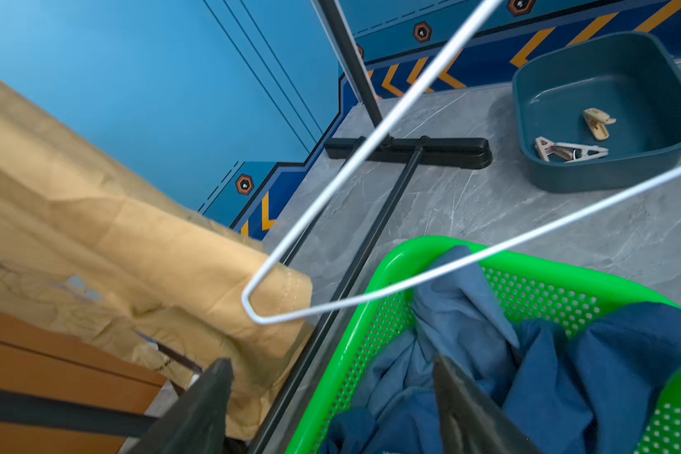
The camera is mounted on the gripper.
<question>Relative to the hand, does the green basket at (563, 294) fall on the left or right?
Options: right | left</question>
<answer>right</answer>
<question>Guess how far the green basket is from the lens.
Options: 250 mm | 493 mm</question>
<answer>250 mm</answer>
